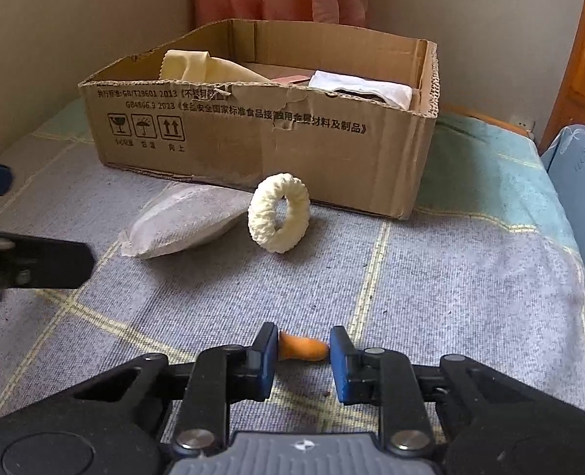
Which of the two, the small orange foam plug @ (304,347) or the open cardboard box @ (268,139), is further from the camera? open cardboard box
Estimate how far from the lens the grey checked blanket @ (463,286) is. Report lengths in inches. 7.4
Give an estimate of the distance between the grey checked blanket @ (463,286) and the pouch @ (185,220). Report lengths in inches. 6.2
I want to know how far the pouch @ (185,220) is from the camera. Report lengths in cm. 18.4
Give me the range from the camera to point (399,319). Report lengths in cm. 17.6
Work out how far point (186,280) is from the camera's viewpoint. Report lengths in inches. 7.6
